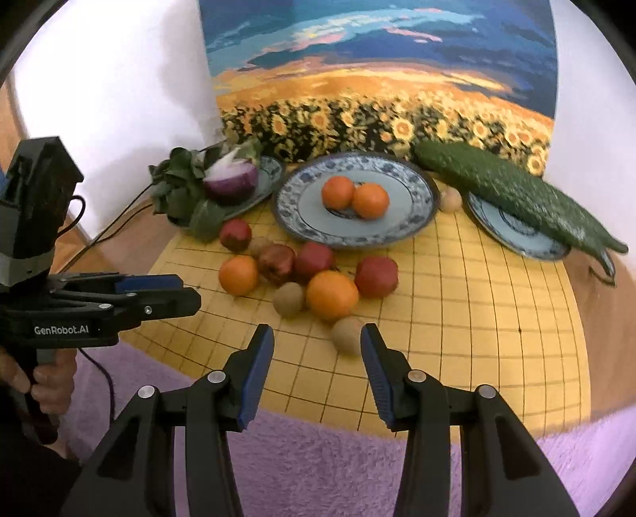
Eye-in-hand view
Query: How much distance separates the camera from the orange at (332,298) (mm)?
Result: 155
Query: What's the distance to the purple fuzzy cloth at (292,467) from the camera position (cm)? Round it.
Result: 11
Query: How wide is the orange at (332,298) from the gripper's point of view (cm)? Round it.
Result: 3
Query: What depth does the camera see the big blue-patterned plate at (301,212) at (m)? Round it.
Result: 0.25
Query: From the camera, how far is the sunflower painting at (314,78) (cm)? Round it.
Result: 24
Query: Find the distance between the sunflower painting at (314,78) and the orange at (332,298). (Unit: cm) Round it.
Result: 28
